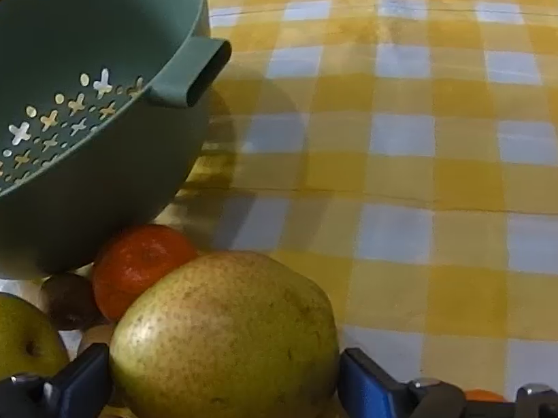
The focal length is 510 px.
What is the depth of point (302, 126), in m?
0.247
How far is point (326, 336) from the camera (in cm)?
12.9
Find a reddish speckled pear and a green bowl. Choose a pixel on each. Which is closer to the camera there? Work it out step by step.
Reddish speckled pear: pixel (225, 354), depth ~ 11.8 cm
Green bowl: pixel (51, 124), depth ~ 30.9 cm
Comparison: 11.8 < 30.9
Closer to the camera: reddish speckled pear
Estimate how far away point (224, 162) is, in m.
0.248
